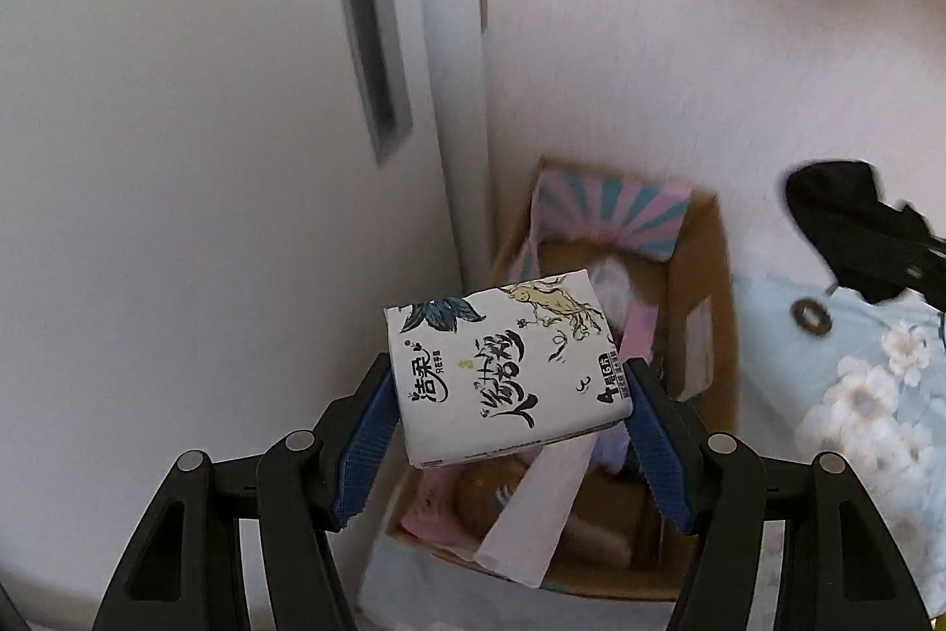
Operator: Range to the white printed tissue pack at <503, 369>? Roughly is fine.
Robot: about 11cm
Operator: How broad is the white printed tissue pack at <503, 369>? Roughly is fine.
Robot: about 6cm
